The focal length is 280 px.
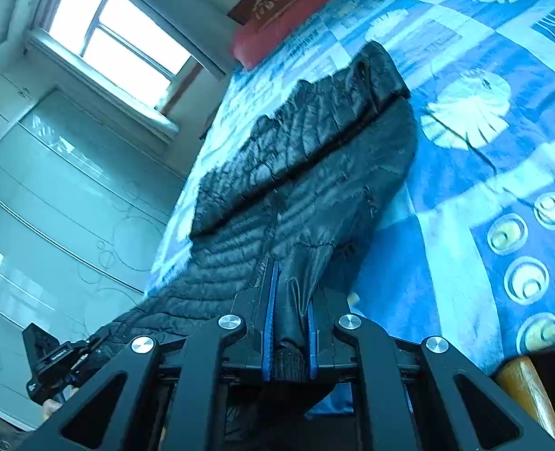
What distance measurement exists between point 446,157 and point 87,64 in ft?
9.44

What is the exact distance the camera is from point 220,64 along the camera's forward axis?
5.977 feet

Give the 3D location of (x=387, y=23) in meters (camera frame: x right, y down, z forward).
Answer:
(0.262, -0.480, 0.509)

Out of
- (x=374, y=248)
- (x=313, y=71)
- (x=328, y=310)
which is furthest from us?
(x=313, y=71)

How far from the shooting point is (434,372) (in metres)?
0.06

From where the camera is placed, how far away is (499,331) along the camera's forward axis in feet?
0.49

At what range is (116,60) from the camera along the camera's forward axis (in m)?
1.97

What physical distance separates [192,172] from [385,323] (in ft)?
3.58

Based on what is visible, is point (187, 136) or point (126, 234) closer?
point (126, 234)

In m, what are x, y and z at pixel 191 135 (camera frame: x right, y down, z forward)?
(-0.833, -0.844, 2.521)

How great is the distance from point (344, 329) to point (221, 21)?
214.3cm

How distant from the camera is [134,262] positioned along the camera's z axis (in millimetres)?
2204

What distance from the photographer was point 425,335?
0.643ft

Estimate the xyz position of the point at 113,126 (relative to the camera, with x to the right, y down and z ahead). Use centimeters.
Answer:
(-166.0, -94.1, 233.3)

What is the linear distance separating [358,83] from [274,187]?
0.743 ft

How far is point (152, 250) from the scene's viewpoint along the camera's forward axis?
2388 mm

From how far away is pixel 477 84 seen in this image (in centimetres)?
25.4

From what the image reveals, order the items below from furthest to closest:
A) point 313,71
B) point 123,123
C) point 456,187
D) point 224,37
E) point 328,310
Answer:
point 123,123 → point 224,37 → point 313,71 → point 456,187 → point 328,310

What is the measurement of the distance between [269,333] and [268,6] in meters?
1.77

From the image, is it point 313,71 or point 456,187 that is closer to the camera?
point 456,187

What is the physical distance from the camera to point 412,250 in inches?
9.72

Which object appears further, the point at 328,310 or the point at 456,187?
the point at 456,187

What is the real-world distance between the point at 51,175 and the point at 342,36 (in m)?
2.41
